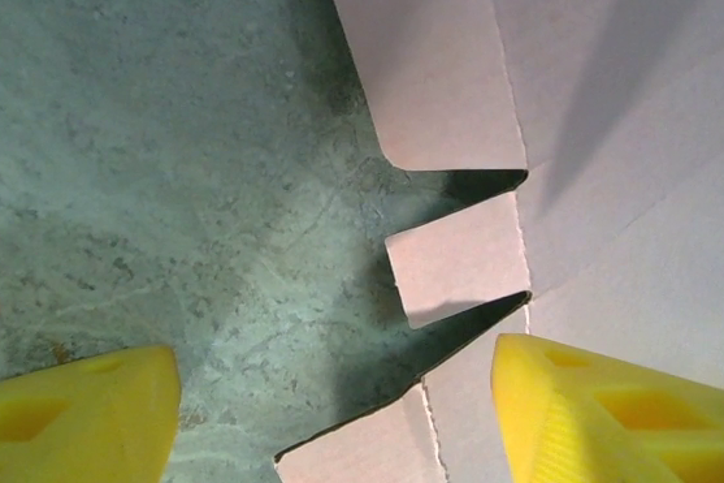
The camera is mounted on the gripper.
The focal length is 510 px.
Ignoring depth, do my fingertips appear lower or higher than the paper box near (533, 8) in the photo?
lower

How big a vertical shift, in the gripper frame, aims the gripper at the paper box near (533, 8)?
up 58 millimetres

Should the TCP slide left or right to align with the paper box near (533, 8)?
right

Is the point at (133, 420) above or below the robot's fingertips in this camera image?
below

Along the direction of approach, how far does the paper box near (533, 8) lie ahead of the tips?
32 millimetres

